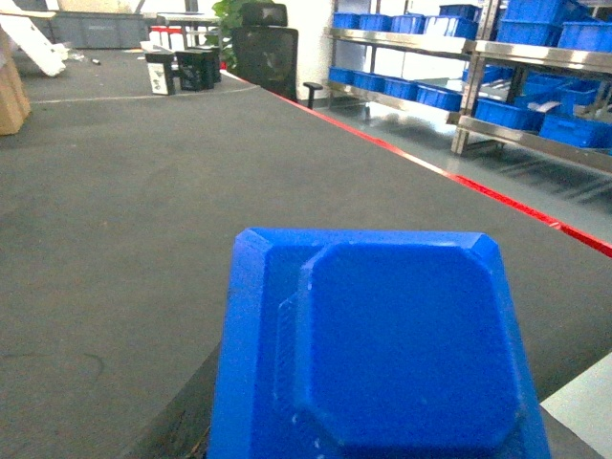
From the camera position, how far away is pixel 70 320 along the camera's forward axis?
391mm

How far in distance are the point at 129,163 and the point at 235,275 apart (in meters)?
0.815

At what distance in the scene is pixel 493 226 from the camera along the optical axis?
609 mm

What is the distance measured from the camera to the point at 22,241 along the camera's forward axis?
20.39 inches

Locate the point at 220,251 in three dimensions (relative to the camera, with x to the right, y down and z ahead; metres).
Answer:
(-0.124, 0.016, 0.513)

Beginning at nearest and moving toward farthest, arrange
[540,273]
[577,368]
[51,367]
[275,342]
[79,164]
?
[275,342], [51,367], [577,368], [540,273], [79,164]

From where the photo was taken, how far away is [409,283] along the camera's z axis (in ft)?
0.205

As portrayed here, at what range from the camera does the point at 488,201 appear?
27.26 inches

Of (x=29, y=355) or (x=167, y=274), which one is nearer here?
(x=29, y=355)

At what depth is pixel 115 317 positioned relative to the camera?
0.396 m

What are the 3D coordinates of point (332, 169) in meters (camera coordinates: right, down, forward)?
(0.037, -0.146, 0.797)

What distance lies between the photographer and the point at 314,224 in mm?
591

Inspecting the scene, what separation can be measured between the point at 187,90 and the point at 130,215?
1.000m

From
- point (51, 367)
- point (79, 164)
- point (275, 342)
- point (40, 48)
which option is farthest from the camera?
point (40, 48)

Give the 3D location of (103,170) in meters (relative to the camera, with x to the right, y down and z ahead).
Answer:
(-0.408, -0.135, 0.745)

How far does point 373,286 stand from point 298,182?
0.683 meters

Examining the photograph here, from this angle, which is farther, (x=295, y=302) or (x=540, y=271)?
(x=540, y=271)

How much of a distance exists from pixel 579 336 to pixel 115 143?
3.085ft

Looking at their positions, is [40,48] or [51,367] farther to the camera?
[40,48]

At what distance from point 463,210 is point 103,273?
1.799 feet

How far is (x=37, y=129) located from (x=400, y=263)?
3.825ft

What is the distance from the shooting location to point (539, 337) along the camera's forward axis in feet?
1.315

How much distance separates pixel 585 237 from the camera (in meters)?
0.594
